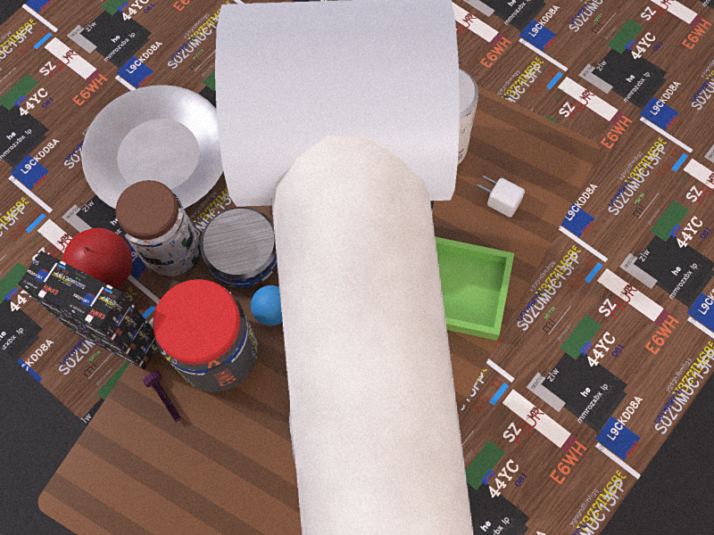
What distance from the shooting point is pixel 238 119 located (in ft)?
1.361

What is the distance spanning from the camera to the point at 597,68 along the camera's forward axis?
1.044 metres

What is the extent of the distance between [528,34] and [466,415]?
0.478 m

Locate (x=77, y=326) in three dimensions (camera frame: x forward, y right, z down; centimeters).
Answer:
(86.5, -27.9, 5.9)

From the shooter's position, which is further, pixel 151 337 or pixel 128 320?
pixel 151 337

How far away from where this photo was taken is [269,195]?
44.7 centimetres

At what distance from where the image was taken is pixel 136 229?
2.794ft

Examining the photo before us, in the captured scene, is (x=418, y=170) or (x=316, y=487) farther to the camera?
(x=418, y=170)

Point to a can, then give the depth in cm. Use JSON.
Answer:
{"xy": [239, 247], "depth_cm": 93.3}

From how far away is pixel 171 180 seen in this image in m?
0.998

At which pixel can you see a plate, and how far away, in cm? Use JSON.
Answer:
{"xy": [153, 144], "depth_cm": 101.5}

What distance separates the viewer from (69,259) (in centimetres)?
90.6

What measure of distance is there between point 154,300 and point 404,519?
0.622 m

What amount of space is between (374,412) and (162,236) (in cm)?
52.3

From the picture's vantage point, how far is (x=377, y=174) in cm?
41.8

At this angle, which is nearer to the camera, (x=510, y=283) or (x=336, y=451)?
(x=336, y=451)

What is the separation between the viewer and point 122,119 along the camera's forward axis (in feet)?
3.346

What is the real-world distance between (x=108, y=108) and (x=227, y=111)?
0.654 meters

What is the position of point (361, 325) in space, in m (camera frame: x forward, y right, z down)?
(0.401, 0.002, 0.027)
